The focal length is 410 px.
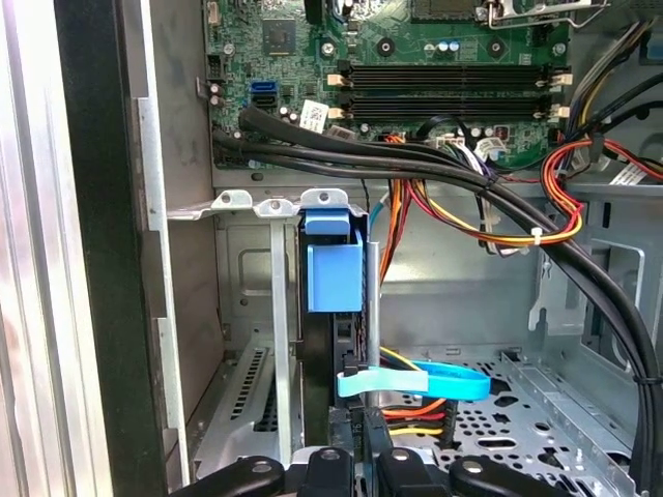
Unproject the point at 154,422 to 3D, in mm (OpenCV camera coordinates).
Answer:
(-65, 63, 150)

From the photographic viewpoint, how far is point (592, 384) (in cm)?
26.3

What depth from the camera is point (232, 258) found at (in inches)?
12.28

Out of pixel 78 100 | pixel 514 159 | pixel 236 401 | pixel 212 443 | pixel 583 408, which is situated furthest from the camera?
pixel 514 159

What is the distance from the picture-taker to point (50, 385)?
0.333m

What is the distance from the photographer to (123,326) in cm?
14.2

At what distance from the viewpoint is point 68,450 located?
1.129ft

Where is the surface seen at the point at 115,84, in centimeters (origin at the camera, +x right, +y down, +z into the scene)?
(-6.9, -5.3, 12.9)

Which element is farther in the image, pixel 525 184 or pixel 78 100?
pixel 525 184

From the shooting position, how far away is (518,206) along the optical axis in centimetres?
22.8

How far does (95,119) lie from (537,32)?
278 mm

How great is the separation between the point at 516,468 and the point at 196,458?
16.0 centimetres

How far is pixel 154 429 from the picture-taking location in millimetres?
150

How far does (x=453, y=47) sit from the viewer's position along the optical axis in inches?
10.66

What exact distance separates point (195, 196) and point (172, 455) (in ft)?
0.492

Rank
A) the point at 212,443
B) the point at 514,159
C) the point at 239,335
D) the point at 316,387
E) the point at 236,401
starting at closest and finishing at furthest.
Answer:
the point at 316,387 < the point at 212,443 < the point at 236,401 < the point at 514,159 < the point at 239,335

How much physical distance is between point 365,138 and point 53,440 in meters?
0.356

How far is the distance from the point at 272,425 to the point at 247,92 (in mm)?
210

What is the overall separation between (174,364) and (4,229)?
0.252 m

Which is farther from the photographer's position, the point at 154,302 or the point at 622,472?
the point at 622,472

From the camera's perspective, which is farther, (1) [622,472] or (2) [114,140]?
(1) [622,472]

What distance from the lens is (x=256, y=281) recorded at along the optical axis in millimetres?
315

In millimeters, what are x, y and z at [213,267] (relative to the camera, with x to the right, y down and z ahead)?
(-87, 11, 302)
